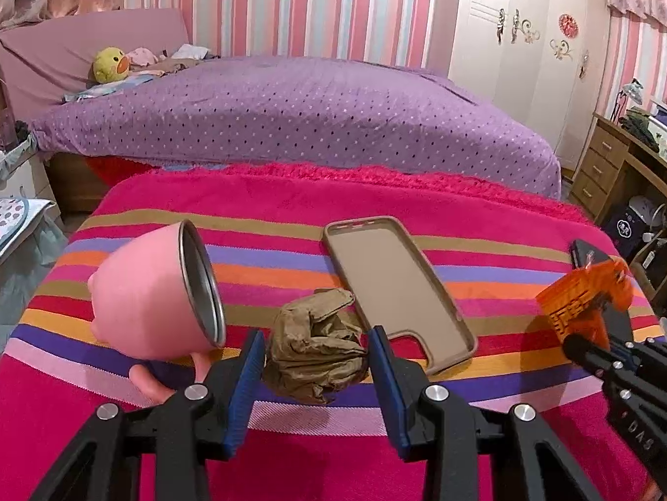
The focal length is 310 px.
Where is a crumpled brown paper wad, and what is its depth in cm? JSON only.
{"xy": [315, 356], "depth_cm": 10.3}
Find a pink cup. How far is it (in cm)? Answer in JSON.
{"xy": [152, 302], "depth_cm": 13.4}
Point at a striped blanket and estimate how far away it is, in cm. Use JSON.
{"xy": [291, 489], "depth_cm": 12.4}
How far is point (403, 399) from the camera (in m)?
0.072
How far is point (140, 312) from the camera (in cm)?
13.4
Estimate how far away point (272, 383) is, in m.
0.112
